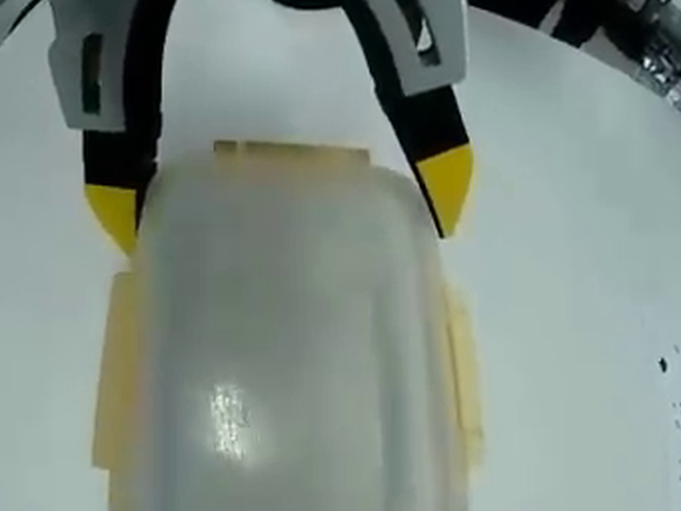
[request] For the log: distance between the container near (286, 398) and point (118, 190)?
[reply] 0.097 m.
[request] For the log: distance between point (616, 160) and point (210, 488)?
[reply] 0.469 m.
[request] For the log: distance between point (228, 2) and point (94, 366)?
[reply] 0.381 m.
[request] For the log: distance between point (486, 334) and point (624, 456)?
[reply] 0.133 m.
[request] Which is more close to camera, the container near (286, 398) or point (624, 456)?
[reply] The container near (286, 398).
[request] camera to point (486, 334) distance pls
[reply] 0.226 m.
[request] How much farther into the scene does point (616, 160) lie than point (94, 366)?
[reply] 0.207 m.
[request] How far back from the lens is point (228, 2)?
[reply] 0.374 m.
